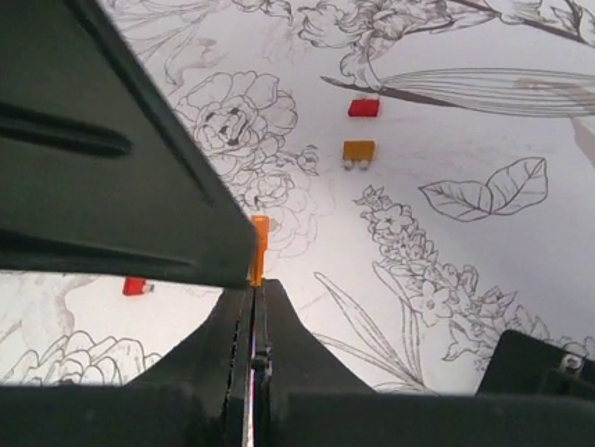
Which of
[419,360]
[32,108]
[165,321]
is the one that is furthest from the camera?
[165,321]

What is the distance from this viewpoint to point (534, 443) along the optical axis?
0.109 ft

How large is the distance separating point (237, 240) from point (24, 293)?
31.3 centimetres

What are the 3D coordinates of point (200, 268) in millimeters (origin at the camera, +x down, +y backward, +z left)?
(9, -105, 19)

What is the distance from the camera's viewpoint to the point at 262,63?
0.41 meters

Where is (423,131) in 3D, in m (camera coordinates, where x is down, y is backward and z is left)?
(-0.056, -0.334, -0.076)

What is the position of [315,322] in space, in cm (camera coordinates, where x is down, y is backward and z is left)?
(5.3, -29.1, -0.9)

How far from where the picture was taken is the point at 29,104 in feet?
0.29

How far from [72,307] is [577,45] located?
35.1cm

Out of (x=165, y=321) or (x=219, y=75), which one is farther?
(x=219, y=75)

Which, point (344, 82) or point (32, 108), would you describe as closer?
point (32, 108)

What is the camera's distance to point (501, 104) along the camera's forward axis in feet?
1.07

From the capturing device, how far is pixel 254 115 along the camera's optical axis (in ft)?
1.26

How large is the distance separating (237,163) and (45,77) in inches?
10.97

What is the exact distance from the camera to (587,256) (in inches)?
10.58

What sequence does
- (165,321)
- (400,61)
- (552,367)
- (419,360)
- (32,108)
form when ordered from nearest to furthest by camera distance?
(32,108), (552,367), (419,360), (165,321), (400,61)

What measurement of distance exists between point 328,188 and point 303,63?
0.378 feet

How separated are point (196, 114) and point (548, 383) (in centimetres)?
29.0

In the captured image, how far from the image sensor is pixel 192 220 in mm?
102

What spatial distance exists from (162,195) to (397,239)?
0.716 feet

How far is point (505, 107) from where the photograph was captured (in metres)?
0.33

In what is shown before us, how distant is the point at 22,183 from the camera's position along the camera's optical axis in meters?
0.09

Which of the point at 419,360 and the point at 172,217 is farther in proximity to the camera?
the point at 419,360
